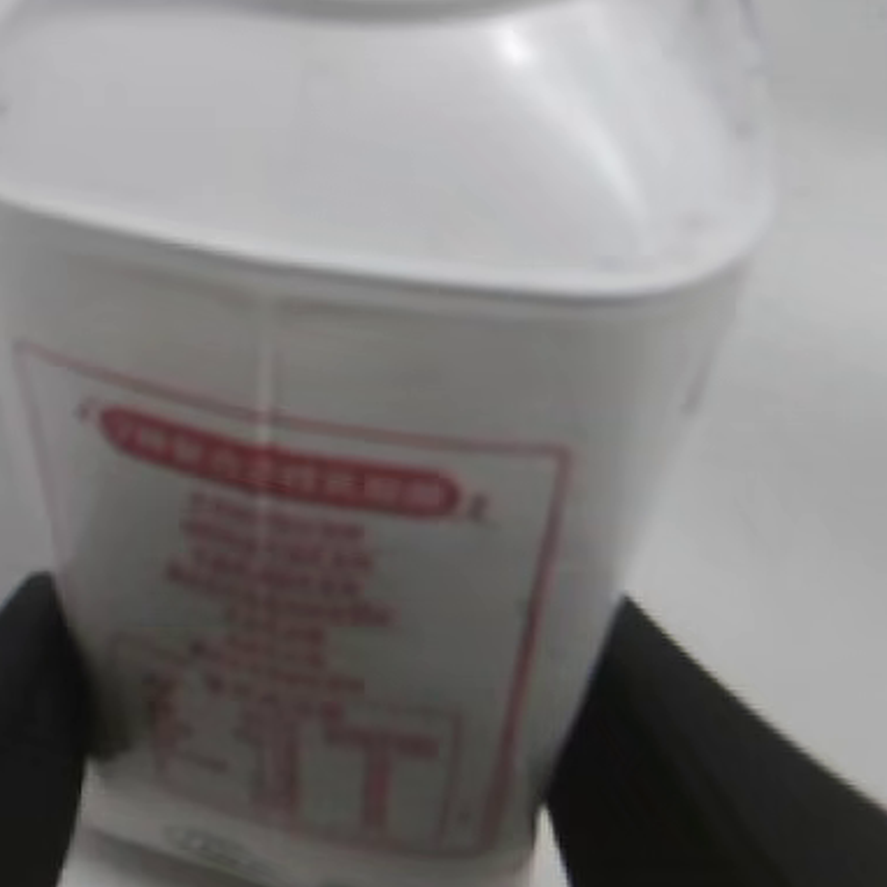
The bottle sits 4.3cm from the gripper's fingertips.
